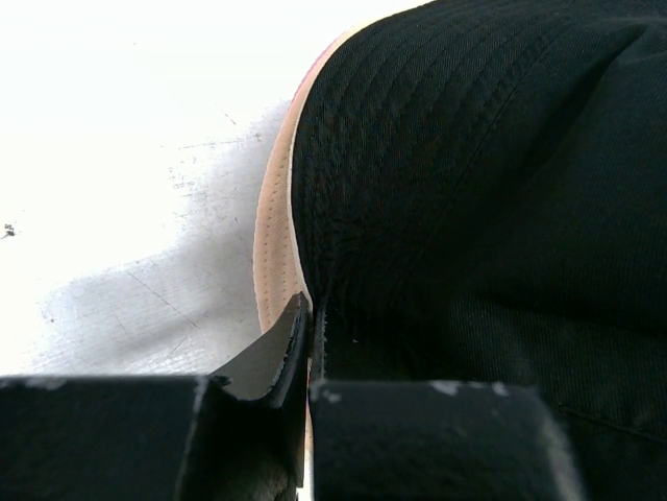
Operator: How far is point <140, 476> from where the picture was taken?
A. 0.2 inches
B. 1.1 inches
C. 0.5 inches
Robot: B.
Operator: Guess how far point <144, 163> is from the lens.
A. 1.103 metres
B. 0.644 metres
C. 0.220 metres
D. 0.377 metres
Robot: C.
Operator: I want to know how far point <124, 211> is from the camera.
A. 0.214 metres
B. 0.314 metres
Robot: A.
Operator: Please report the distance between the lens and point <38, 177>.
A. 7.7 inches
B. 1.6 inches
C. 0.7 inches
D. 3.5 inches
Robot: A.
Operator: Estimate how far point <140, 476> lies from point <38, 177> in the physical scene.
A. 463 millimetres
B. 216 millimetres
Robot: B.
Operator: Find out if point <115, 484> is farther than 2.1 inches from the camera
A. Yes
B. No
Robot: B.
